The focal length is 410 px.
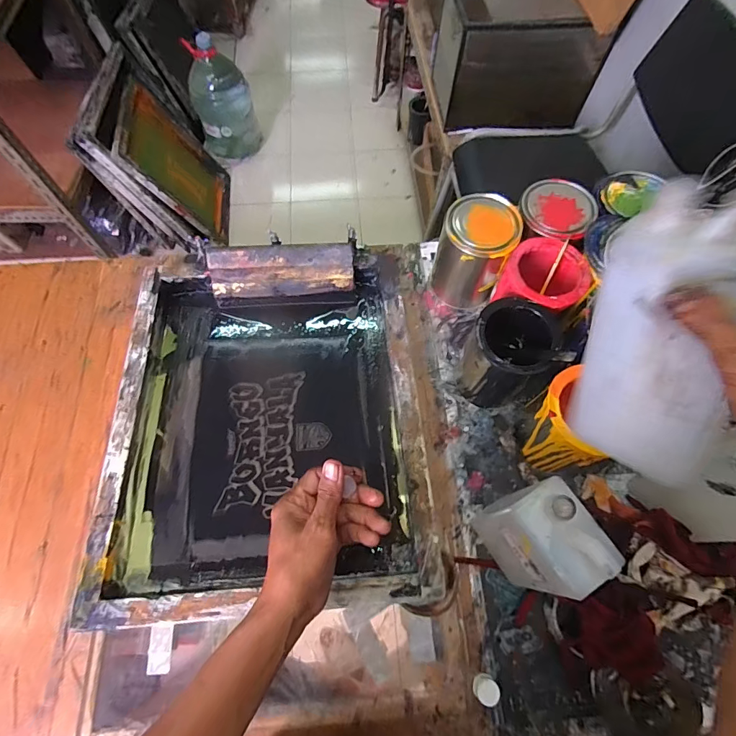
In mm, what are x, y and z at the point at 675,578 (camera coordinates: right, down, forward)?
(362, 247, 486)

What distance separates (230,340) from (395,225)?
1253 millimetres

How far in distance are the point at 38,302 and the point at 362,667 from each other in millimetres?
735

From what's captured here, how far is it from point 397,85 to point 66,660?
6.974 feet

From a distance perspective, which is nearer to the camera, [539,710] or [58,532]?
[539,710]

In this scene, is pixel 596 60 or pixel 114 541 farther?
pixel 596 60

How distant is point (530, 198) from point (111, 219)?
1496mm

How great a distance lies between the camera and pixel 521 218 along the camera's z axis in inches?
23.01

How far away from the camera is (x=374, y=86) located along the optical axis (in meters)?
1.896

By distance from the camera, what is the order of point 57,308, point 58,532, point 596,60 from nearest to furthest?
point 58,532 < point 57,308 < point 596,60

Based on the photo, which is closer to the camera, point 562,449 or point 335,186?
point 562,449

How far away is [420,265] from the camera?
724mm

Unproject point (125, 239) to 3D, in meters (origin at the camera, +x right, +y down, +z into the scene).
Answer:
(-0.915, -0.486, 1.565)

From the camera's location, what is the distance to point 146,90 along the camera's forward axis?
1.423 metres

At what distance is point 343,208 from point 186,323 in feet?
4.103

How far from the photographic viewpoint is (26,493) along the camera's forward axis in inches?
21.95

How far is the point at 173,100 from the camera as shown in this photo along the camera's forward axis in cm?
163.6

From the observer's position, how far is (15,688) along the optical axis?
18.81 inches

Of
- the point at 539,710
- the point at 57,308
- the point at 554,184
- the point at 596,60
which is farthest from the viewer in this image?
the point at 596,60

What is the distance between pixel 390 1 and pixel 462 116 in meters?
0.917

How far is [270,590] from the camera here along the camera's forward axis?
0.335 metres

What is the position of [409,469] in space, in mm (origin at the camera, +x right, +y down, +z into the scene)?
(52, 129, 525)

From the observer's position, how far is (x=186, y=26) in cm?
165.0
